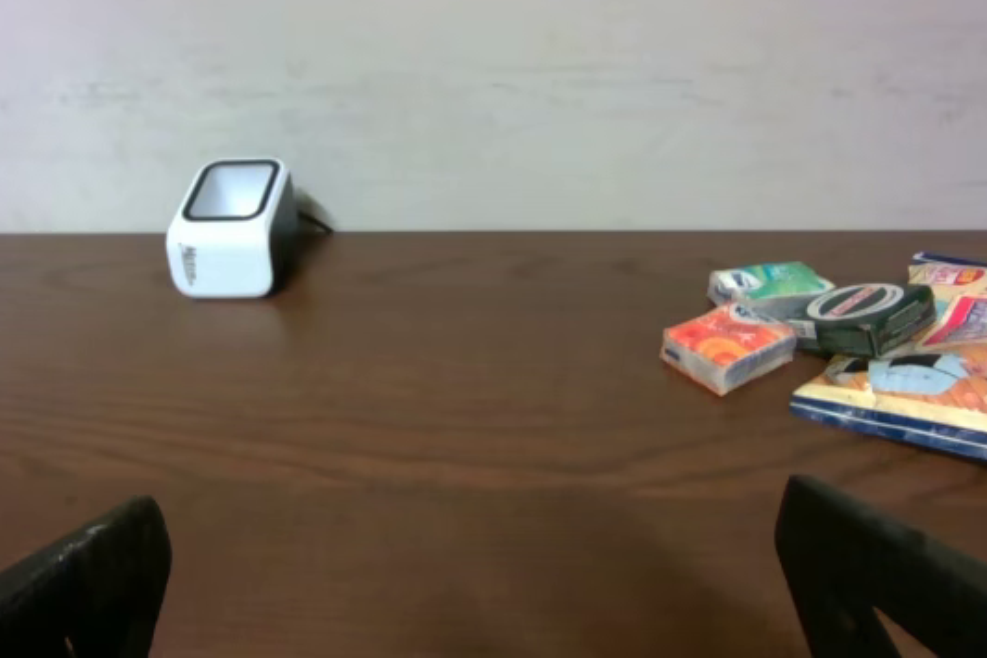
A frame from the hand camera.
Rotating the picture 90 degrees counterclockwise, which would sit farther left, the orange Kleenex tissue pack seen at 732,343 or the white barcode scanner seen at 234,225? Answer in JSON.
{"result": "the white barcode scanner"}
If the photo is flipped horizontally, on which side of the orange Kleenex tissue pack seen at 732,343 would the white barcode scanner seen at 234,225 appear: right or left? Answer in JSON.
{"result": "right"}
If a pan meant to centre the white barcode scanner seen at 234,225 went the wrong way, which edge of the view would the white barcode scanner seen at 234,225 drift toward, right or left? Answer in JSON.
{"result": "left"}
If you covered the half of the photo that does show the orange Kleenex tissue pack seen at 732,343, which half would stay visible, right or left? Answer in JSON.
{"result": "left"}
